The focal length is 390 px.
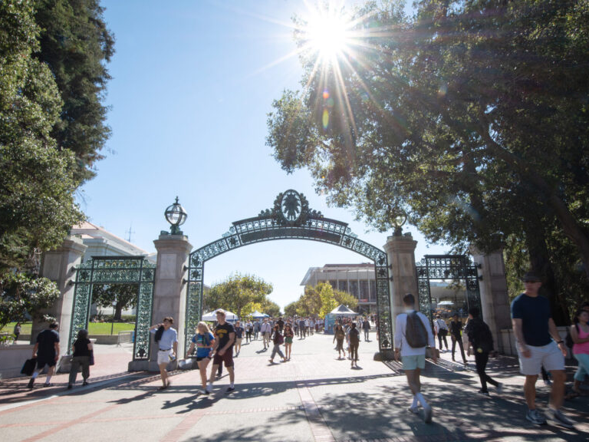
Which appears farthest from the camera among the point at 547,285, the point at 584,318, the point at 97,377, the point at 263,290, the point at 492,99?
the point at 263,290

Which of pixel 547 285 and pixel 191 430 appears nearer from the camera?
pixel 191 430

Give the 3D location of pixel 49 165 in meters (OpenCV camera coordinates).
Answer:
(-5.88, -1.34, 9.78)

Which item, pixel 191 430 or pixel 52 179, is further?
pixel 52 179

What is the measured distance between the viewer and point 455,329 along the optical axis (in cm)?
1241

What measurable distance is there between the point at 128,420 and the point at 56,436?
981 mm

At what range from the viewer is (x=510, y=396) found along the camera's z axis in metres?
6.33

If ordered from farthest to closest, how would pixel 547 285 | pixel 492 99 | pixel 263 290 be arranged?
pixel 263 290, pixel 547 285, pixel 492 99

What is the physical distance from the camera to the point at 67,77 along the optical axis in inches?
604

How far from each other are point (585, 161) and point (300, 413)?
10.1m

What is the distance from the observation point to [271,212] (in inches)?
546

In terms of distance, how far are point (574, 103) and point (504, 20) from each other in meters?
2.35

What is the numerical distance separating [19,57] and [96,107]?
9.39 meters

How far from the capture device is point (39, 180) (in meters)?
9.75

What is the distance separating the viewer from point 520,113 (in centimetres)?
883

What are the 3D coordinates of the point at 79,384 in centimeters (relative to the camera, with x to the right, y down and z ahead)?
(-525, 400, 989)

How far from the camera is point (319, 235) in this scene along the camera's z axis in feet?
45.7

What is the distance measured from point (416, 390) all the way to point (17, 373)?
1140 cm

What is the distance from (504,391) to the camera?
6750 millimetres

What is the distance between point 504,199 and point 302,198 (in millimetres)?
6511

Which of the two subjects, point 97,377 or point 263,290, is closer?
point 97,377

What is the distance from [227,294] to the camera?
4764 centimetres

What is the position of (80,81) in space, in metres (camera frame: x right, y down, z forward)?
(-8.75, -5.72, 16.61)
